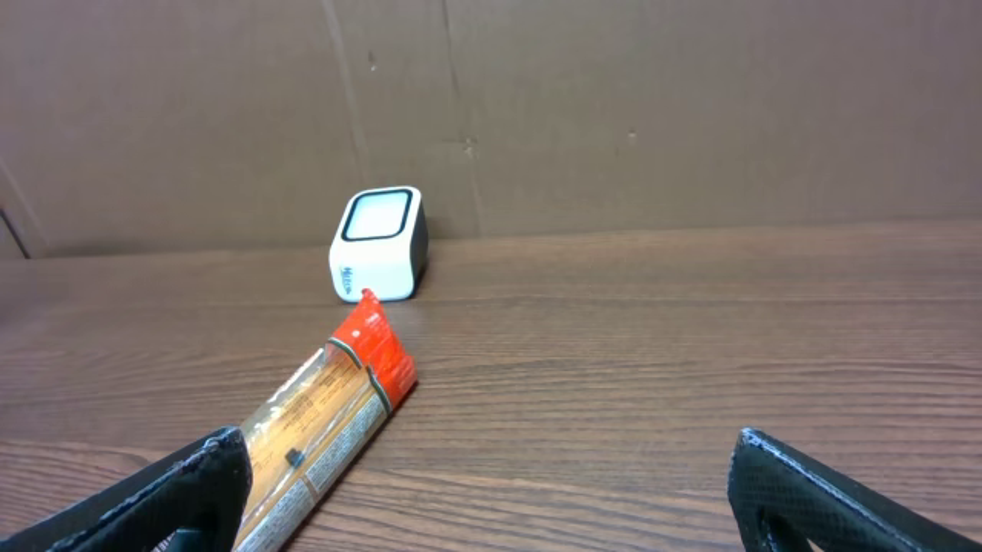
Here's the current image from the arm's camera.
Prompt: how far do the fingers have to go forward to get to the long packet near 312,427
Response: 16.1 centimetres

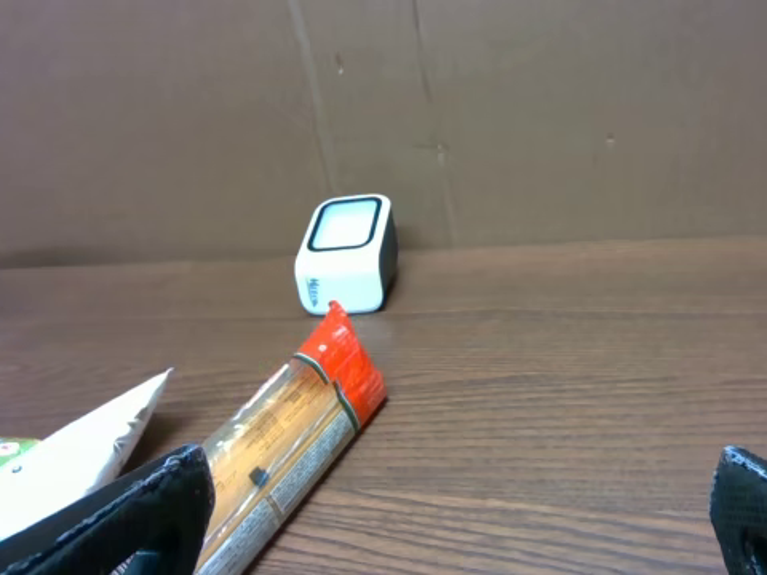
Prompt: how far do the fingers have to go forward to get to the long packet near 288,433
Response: 17.0 centimetres

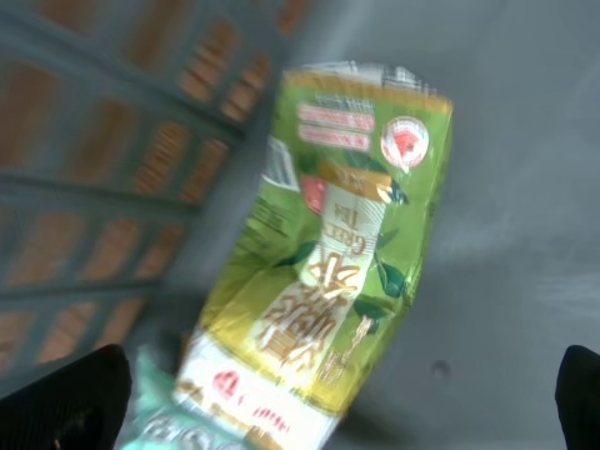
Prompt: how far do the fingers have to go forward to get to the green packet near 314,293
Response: 4.3 centimetres

